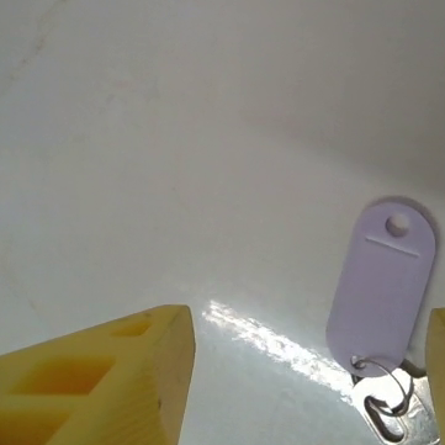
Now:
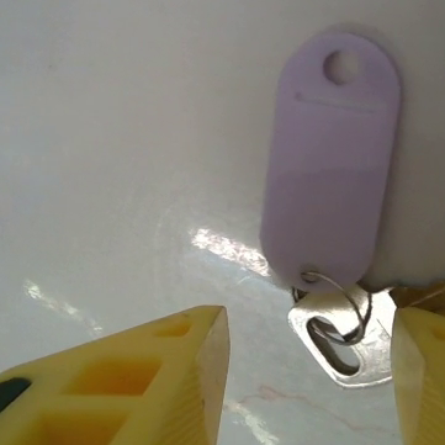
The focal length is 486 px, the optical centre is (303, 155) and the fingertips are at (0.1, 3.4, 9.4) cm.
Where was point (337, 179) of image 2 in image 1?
[388, 295]
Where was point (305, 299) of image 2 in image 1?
[362, 382]
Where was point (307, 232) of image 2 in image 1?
[364, 330]
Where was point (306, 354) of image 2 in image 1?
[360, 424]
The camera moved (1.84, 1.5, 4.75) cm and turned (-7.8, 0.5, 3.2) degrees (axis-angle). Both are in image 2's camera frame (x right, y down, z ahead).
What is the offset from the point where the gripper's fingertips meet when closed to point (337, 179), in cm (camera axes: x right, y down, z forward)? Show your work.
Same point in image 1: (388, 295)
Lens distortion: small
Without the rotation = (388, 295) rotated by (7.8, -0.5, -3.2) degrees = (387, 221)
Disparity in x = 387 − 337 = 50 px
Pixels from centre = 387 − 303 = 84 px
Depth = (focal length × move right − pixels from centre × move ahead) / disparity = (486 × 1.84 − 84 × 4.75) / 50 = (894.24 − 399) / 50 = 495.24 / 50 = 9.9 cm
Right of the camera = (x − centre x) × depth / focal length = (337 − 303) × 9.9 / 486 = 0.7 cm
Down from the camera = (y − centre y) × depth / focal length = (179 − 155) × 9.9 / 486 = 0.5 cm
Offset = (right, down, depth) − fingertips = (0.7, 0.5, 9.9) − (0.1, 3.4, 9.4) = (0.6, -2.9, 0.5) cm
Between the fingers? no
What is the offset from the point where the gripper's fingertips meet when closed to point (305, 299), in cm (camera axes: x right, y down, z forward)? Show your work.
Same point in image 1: (362, 382)
Lens distortion: small
Without the rotation = (362, 382) rotated by (7.8, -0.5, -3.2) degrees = (365, 302)
Disparity in x = 365 − 305 = 60 px
Pixels from centre = 365 − 303 = 62 px
Depth = (focal length × move right − pixels from centre × move ahead) / disparity = (486 × 1.84 − 62 × 4.75) / 60 = (894.24 − 294.5) / 60 = 599.74 / 60 = 10.0 cm
Right of the camera = (x − centre x) × depth / focal length = (305 − 303) × 10.0 / 486 = 0.0 cm
Down from the camera = (y − centre y) × depth / focal length = (299 − 155) × 10.0 / 486 = 3.0 cm
Offset = (right, down, depth) − fingertips = (0.0, 3.0, 10.0) − (0.1, 3.4, 9.4) = (-0.1, -0.4, 0.6) cm
Between the fingers? maybe
